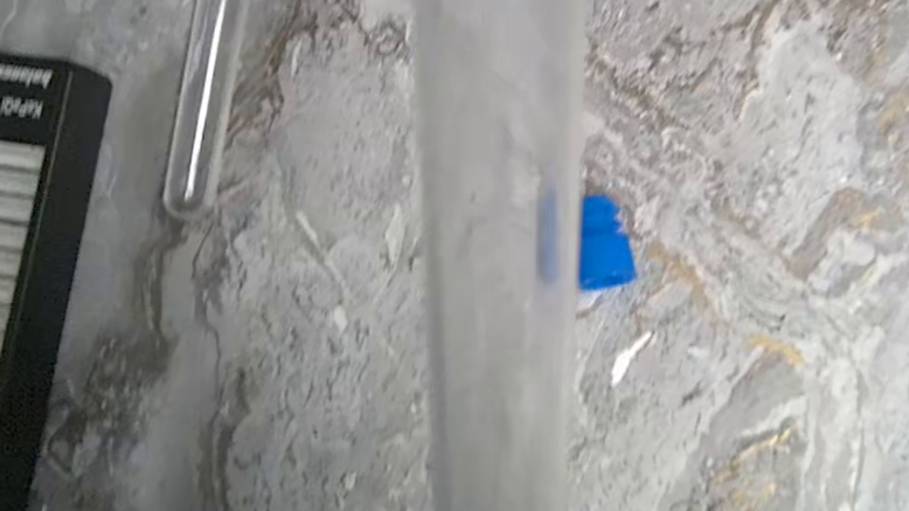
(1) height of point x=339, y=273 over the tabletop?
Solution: Its height is 0.0 cm.
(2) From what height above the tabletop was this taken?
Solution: The camera is at 20.7 cm.
